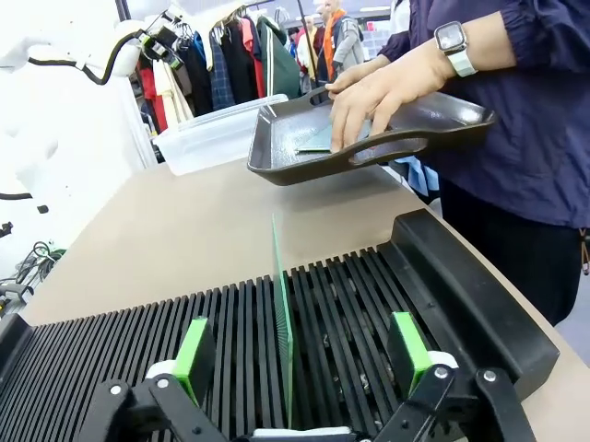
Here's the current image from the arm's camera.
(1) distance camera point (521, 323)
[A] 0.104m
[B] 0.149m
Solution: B
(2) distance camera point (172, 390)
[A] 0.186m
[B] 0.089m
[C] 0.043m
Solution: B
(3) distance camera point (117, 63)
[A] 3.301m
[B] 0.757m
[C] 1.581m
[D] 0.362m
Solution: B
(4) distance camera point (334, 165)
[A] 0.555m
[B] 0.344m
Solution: B
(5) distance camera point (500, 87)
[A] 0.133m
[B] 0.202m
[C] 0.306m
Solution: C
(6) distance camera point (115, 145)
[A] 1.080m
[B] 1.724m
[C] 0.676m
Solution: B
